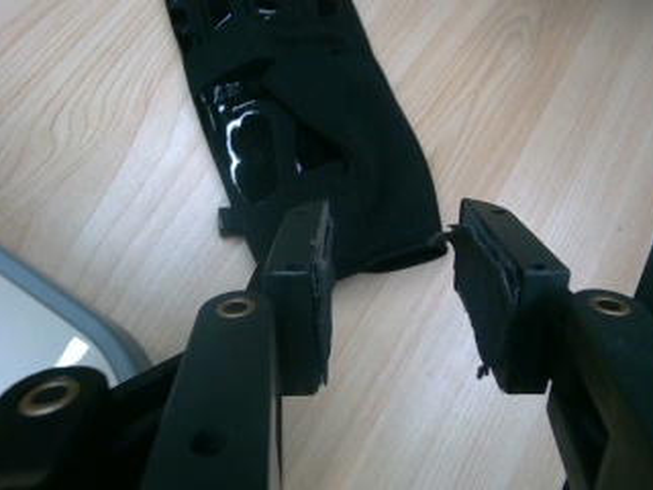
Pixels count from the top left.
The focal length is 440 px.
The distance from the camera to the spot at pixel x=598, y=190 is 22.5 centimeters.
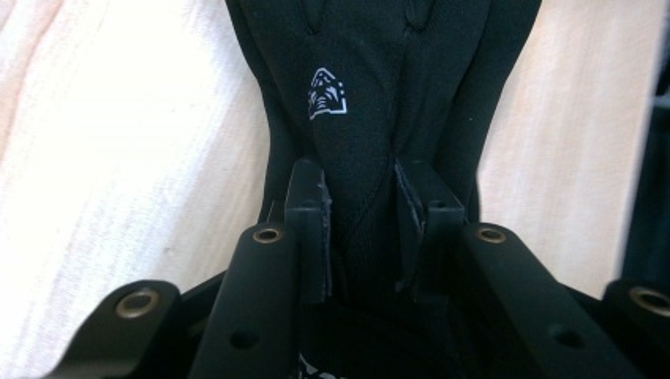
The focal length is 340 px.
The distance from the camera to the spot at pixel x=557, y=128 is 13.7 centimeters.
